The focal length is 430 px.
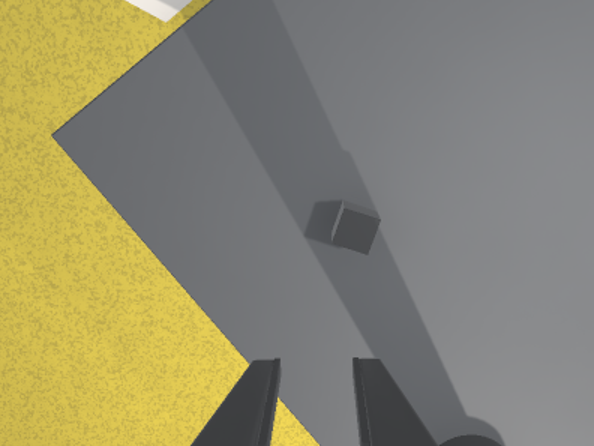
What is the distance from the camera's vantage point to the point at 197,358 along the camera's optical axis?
1363mm

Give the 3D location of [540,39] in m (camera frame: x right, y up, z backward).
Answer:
(0.191, 0.143, -0.324)

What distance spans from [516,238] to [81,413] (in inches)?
59.59

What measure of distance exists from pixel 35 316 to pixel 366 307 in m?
1.307

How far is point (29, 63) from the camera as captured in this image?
46.35 inches

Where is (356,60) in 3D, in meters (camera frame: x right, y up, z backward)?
(0.048, 0.128, -0.339)

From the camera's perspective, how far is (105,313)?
134.6 centimetres

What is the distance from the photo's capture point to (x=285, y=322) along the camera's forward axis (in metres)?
0.401

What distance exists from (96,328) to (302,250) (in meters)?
1.190

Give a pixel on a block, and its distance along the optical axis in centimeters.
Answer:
[356, 227], 34.1 centimeters

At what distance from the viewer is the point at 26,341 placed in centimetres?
139.1

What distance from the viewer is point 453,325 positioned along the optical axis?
1.277ft

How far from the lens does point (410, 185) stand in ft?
1.182

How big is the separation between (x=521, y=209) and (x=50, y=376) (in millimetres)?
1510

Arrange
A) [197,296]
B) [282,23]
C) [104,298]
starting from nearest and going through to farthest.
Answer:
[282,23], [197,296], [104,298]

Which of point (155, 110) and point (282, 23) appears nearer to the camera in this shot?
point (282, 23)

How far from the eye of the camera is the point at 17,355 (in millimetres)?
1405

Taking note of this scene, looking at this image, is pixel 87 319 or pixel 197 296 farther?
pixel 87 319
